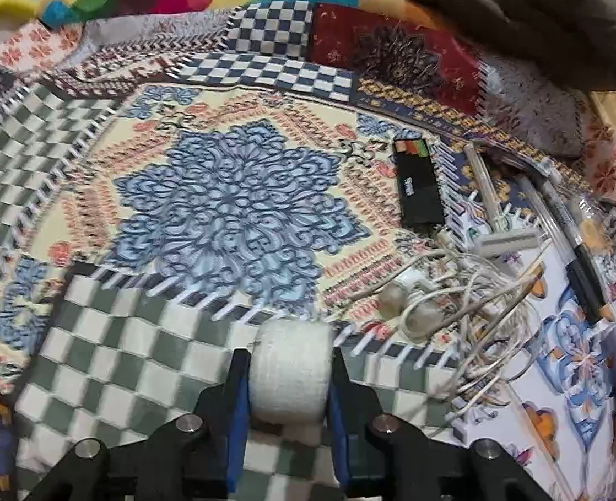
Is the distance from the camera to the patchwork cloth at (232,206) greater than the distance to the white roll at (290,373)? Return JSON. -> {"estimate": true}
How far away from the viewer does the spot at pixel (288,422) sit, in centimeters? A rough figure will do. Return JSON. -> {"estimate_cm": 11}
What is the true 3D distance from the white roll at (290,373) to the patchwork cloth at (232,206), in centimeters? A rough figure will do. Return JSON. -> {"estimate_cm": 10}
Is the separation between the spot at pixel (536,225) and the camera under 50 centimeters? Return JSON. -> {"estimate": true}
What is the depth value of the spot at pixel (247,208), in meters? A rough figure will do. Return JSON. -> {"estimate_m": 0.17}
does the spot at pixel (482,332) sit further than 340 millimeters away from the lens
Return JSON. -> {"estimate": false}
